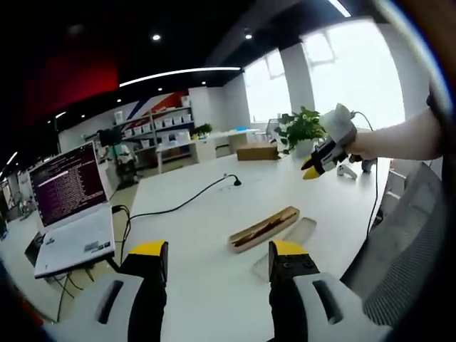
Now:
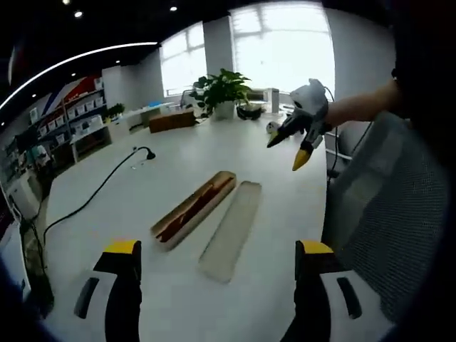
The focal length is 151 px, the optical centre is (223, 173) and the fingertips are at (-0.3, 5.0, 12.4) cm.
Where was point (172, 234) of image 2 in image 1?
[242, 243]
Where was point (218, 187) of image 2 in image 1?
[284, 218]
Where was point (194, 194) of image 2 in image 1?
[266, 220]
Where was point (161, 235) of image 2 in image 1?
[235, 242]
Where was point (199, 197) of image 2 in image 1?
[268, 223]
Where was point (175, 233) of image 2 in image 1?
[245, 243]
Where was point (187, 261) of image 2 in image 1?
[247, 263]
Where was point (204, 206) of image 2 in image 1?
[269, 230]
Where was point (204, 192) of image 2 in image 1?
[273, 220]
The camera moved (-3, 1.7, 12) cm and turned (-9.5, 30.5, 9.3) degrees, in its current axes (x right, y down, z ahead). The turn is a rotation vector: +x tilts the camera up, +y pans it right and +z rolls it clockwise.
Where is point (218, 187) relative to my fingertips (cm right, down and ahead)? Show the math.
In image 1: (284, 218)
Lens distortion: too large to triangulate
Estimated depth ~ 34.6 cm
Right of the camera ~ -1.3 cm
Down from the camera ~ 3.2 cm
From the fingertips = (right, down, depth) - fingertips = (-1.3, 3.2, 34.6) - (-0.3, 5.0, 12.4) = (-1.0, -1.8, 22.2) cm
Between the fingers? no
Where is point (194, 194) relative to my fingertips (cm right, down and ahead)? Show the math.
In image 1: (266, 220)
Lens distortion: small
Without the rotation = (266, 220) rotated by (9.5, -30.5, -9.3) degrees = (189, 192)
Shift in x = 189 - 194 = -5 px, too small to triangulate
Estimated depth ~ 32.1 cm
Right of the camera ~ -6.4 cm
Down from the camera ~ 4.6 cm
From the fingertips = (right, down, depth) - fingertips = (-6.4, 4.6, 32.1) - (-0.3, 5.0, 12.4) = (-6.1, -0.4, 19.7) cm
Between the fingers? no
